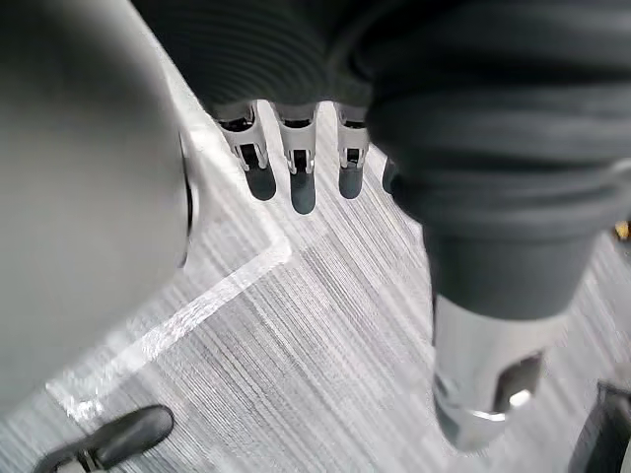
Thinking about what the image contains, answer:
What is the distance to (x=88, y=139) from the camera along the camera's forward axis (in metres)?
0.14

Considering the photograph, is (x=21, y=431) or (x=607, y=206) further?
(x=21, y=431)

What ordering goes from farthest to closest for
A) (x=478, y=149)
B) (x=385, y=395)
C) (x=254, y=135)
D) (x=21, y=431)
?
(x=385, y=395)
(x=21, y=431)
(x=254, y=135)
(x=478, y=149)

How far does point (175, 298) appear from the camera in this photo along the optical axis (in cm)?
52.3

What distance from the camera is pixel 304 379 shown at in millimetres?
601

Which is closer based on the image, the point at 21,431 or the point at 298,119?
the point at 298,119

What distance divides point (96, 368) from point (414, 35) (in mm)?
611

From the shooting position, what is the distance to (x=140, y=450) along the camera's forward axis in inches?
18.61

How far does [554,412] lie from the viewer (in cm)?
94.1

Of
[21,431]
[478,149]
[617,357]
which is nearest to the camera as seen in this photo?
[478,149]

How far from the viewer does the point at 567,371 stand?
1.00 metres

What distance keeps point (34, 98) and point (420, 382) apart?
31.56 inches

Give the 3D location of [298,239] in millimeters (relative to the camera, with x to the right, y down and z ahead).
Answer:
(-55, -10, 627)

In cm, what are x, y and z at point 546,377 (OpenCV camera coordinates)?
(70.6, 42.3, 94.4)

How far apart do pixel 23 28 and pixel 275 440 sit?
2.123ft

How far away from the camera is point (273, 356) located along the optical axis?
1.909 ft

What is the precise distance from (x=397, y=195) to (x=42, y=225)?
15.0cm

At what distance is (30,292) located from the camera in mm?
130

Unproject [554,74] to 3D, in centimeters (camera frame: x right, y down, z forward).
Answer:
(3.2, -2.3, 4.1)

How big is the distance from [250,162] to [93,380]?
52.9 cm

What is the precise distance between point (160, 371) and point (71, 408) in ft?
0.42

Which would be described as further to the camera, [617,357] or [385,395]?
[617,357]

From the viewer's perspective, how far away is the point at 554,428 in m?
0.93
